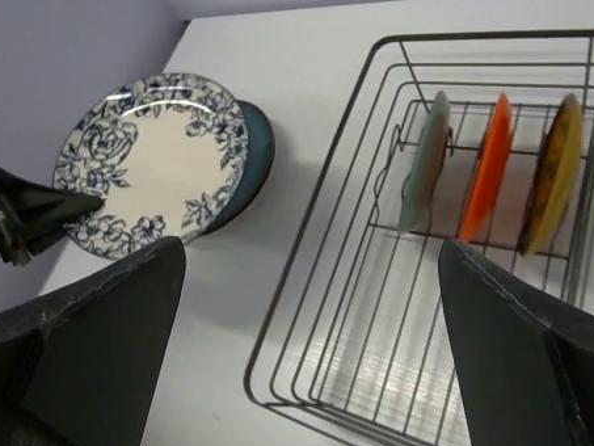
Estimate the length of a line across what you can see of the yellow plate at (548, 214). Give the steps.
Real size ≈ 13.0 cm
Opposite edges: (538, 249), (575, 96)
Size in pixels = sqrt((575 - 538)^2 + (249 - 96)^2) = 157 px
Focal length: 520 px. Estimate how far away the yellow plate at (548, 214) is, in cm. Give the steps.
Depth = focal length * real size / size in pixels = 520 * 13.0 / 157 = 43.1 cm
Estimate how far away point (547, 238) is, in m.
0.424
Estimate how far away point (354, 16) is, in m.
0.782
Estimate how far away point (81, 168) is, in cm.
56.8
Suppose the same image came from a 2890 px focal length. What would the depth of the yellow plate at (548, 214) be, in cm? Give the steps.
Depth = focal length * real size / size in pixels = 2890 * 13.0 / 157 = 239.3 cm
